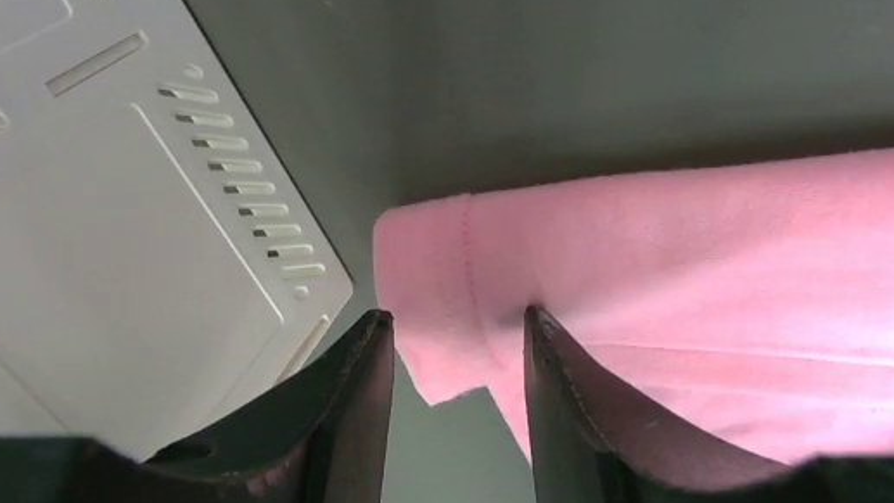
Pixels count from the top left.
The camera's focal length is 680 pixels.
the pink cloth at (801, 305) distance (gripper tips) (millimeters): 69
